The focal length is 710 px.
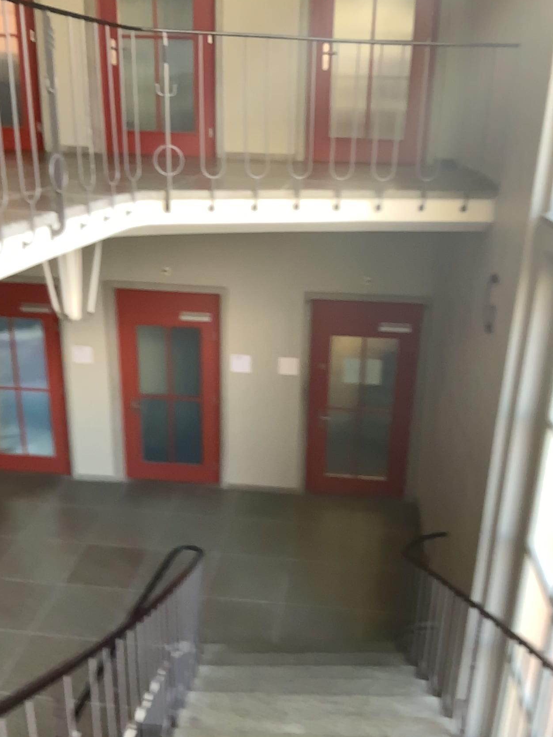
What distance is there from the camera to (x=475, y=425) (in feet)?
16.1

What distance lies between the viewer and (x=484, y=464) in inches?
183

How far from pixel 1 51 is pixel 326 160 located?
90.0 inches

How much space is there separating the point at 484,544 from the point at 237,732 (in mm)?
1969

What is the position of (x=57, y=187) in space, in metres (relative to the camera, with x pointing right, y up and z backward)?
(-1.08, 0.90, -3.56)

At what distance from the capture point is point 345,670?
15.9 ft

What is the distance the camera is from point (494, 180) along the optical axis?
448cm

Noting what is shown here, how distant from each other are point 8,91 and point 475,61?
9.67 ft

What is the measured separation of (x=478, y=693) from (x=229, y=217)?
3.25 meters

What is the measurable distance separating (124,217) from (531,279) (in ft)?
7.82

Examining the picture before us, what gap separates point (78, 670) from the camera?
93.1 inches

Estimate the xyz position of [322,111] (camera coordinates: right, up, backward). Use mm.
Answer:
(295, 1640, -4554)

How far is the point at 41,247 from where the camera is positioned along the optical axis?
3.43 meters

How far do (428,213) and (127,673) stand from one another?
132 inches

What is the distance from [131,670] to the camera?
2975mm

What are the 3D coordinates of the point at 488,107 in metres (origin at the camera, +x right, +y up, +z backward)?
(1.33, 1.63, -4.46)

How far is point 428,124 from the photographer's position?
4702 millimetres

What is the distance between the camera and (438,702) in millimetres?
4385
